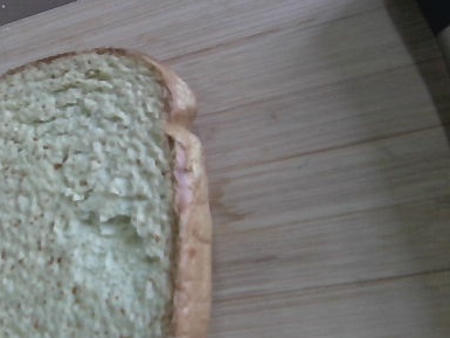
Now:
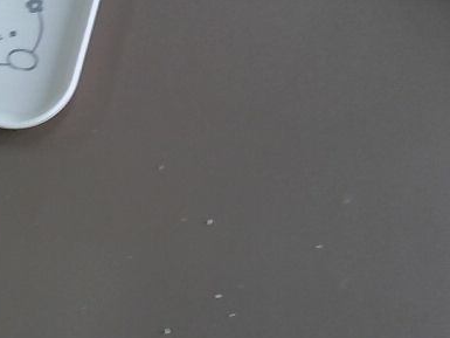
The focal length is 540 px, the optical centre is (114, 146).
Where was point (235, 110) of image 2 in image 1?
out of view
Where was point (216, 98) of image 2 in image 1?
out of view
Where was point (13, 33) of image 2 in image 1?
out of view
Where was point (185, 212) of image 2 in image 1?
out of view
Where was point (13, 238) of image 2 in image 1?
out of view
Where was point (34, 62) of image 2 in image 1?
out of view
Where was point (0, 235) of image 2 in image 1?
out of view
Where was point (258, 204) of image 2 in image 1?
out of view
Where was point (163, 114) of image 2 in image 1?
out of view
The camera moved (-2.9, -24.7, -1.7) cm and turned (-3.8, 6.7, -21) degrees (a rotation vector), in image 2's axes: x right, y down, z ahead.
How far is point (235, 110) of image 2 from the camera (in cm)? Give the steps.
In image 1: out of view, so can't triangulate
Estimated depth ≈ 28.2 cm
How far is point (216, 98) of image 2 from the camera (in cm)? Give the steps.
In image 1: out of view, so can't triangulate
Estimated depth ≈ 28.5 cm
